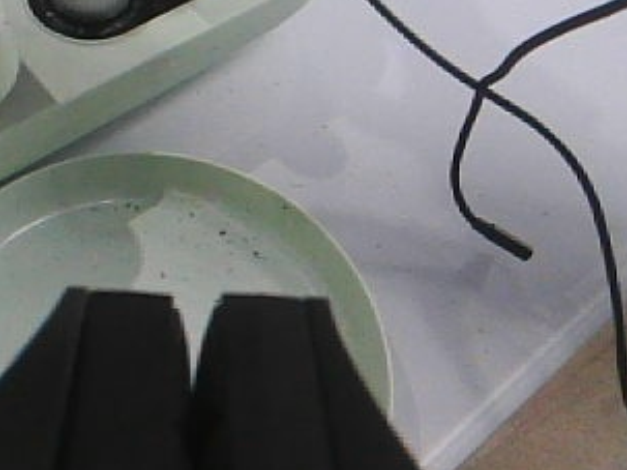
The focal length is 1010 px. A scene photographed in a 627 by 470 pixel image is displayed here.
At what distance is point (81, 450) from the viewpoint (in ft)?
0.27

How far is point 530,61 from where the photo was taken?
20.88 inches

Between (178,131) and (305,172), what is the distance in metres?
0.06

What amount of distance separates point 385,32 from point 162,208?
0.17 m

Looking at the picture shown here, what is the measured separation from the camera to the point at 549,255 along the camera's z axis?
469 millimetres

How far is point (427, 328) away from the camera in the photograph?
0.43 meters

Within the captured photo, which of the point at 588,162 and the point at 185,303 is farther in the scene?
the point at 588,162

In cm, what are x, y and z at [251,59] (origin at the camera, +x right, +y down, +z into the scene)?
(-3.0, -8.6, 49.3)

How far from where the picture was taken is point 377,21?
1.719 ft

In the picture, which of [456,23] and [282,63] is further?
[456,23]

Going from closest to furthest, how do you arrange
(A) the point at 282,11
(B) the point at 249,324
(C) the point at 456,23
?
1. (B) the point at 249,324
2. (A) the point at 282,11
3. (C) the point at 456,23

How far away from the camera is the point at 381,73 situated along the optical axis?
506mm

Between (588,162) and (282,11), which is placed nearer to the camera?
(282,11)

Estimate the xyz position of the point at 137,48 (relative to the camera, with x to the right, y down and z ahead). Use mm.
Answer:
(-71, -76, 404)

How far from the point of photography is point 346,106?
490 mm

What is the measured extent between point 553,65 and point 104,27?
0.24 metres

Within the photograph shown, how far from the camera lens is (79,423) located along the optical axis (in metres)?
0.09

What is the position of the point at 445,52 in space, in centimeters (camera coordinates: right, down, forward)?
(6.7, -9.3, 52.2)

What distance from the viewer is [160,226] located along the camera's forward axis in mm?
425

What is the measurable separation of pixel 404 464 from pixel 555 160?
43.0 centimetres

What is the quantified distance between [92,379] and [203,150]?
0.37 m

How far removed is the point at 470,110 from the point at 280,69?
0.09 metres

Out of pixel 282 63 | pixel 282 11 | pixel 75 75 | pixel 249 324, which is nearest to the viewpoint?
pixel 249 324
